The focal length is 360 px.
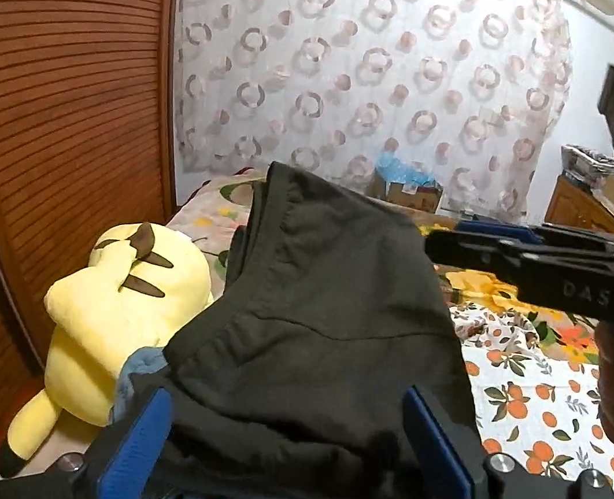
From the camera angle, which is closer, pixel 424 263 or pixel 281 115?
pixel 424 263

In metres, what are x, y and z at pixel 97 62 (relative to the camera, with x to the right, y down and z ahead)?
(-0.446, -0.436, 0.616)

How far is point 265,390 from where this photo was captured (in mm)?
132

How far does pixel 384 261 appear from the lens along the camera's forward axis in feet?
0.709

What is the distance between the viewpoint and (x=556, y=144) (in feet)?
5.647

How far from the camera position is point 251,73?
5.816ft

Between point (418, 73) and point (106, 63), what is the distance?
1.556 meters

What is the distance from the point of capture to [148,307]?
1.623ft

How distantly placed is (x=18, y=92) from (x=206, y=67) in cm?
155.5

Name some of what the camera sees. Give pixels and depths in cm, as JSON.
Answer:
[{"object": "yellow plush toy", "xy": [122, 324], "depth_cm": 41.6}, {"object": "folded dark grey cotton pants", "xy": [313, 335], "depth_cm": 16.4}, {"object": "orange-print bedsheet", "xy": [550, 422], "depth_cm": 26.5}]

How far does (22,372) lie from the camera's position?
514mm

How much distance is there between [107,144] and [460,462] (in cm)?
89.5

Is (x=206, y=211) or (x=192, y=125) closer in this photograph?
(x=206, y=211)

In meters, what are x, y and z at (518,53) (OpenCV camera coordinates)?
(1.170, -1.134, 1.512)

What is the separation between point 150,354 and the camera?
0.555 feet

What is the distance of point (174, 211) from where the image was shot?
4.041 feet

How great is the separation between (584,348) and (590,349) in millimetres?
35

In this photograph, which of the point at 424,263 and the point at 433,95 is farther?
the point at 433,95
